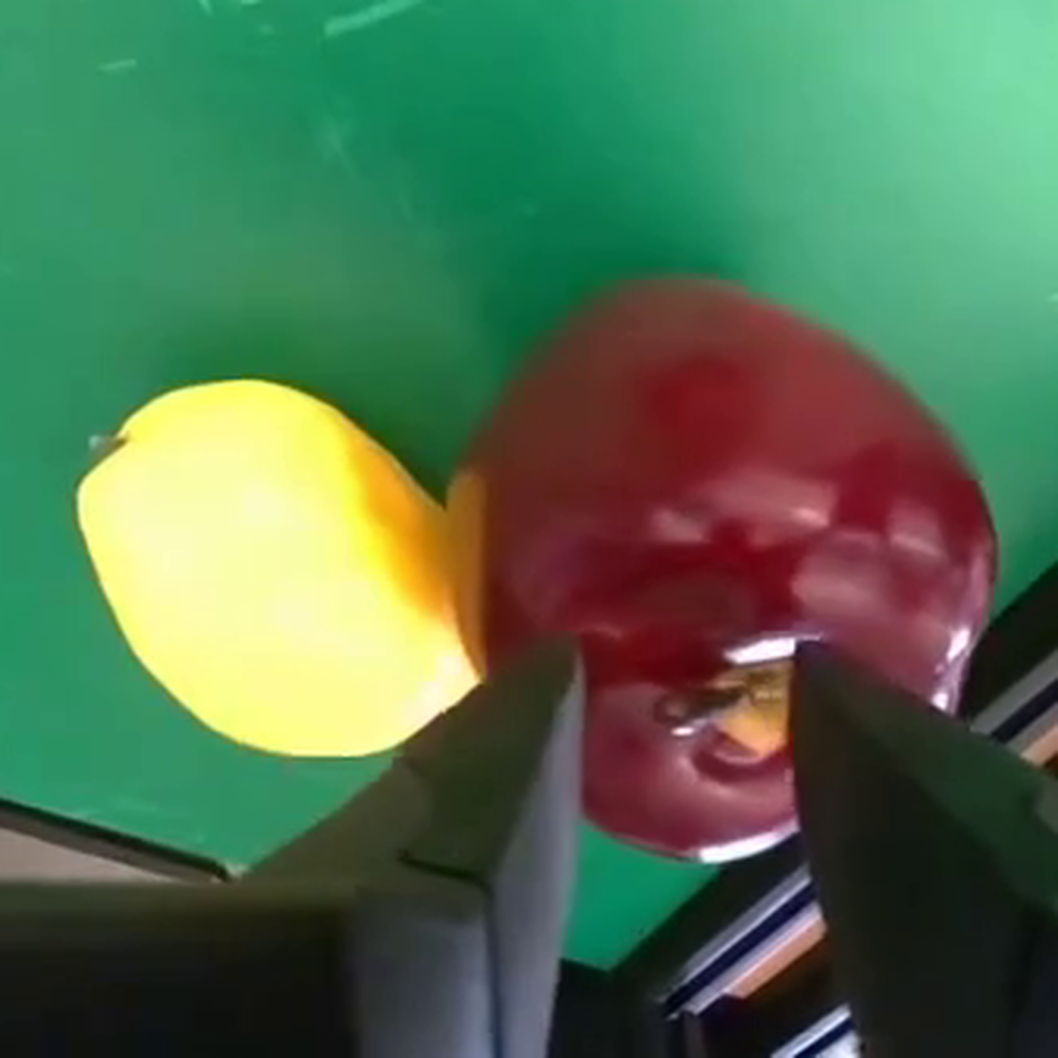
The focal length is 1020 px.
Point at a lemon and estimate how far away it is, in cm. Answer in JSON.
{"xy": [268, 569], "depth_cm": 14.6}
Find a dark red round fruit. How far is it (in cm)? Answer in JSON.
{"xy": [726, 557], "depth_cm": 11.1}
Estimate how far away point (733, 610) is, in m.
0.111
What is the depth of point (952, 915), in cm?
6.8
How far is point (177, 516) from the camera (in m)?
0.144
